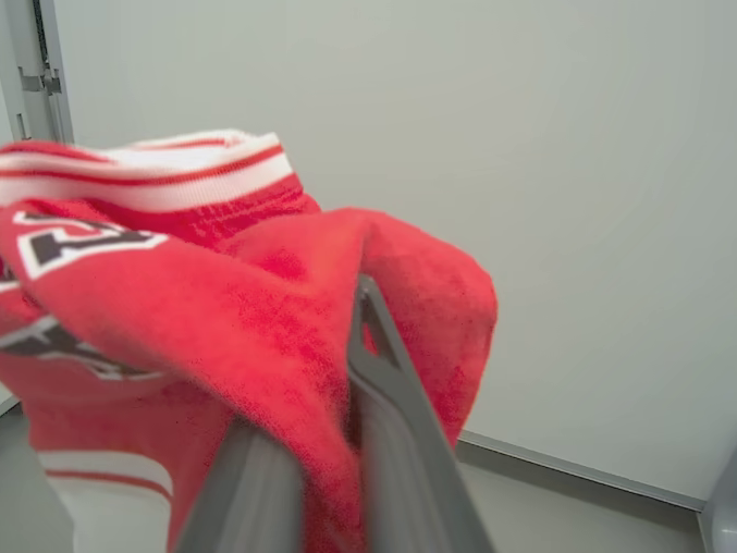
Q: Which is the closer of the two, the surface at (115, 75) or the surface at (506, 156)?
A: the surface at (506, 156)
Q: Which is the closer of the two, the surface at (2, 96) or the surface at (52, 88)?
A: the surface at (2, 96)
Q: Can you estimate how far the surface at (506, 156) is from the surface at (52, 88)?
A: 0.635 metres
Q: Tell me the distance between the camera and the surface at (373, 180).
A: 0.648 metres
